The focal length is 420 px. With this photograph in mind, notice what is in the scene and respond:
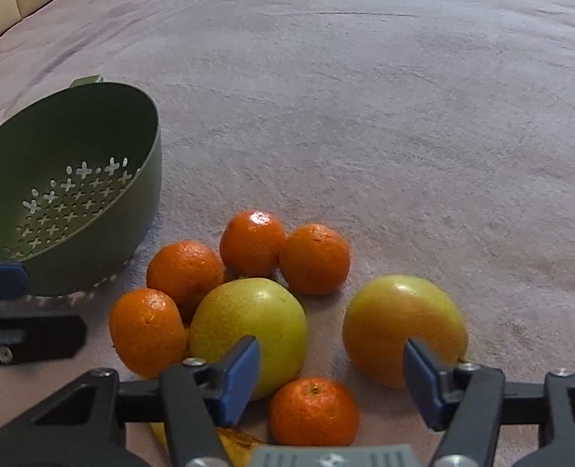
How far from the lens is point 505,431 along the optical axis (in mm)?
193

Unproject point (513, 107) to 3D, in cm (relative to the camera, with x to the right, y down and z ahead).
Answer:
(23.6, -13.7, 39.2)

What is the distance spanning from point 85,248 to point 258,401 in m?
0.139

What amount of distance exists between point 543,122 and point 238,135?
1.016ft

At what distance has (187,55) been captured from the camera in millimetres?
541

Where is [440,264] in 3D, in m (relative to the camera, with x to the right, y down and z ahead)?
(0.105, 0.021, 0.280)

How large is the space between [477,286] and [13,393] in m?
0.340

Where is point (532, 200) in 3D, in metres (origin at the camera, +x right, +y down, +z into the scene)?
(0.197, -0.029, 0.304)

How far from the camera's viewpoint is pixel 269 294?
0.224 meters

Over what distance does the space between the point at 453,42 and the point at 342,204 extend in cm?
34.2

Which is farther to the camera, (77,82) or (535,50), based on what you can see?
(535,50)

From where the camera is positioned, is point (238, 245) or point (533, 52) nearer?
point (238, 245)

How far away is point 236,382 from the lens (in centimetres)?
10.8

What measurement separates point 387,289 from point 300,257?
0.212ft

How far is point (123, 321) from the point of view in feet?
0.668

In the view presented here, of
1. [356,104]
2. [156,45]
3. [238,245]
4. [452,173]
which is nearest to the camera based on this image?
[238,245]

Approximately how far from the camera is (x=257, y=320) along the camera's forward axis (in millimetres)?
212

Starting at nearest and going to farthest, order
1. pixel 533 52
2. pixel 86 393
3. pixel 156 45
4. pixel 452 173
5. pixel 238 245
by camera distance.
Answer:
pixel 86 393
pixel 238 245
pixel 452 173
pixel 533 52
pixel 156 45

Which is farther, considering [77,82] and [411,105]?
[411,105]

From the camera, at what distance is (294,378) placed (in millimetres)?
224

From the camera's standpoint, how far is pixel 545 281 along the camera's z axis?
25.7 cm

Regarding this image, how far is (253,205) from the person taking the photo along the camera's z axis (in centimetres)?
33.6

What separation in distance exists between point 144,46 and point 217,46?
134 mm
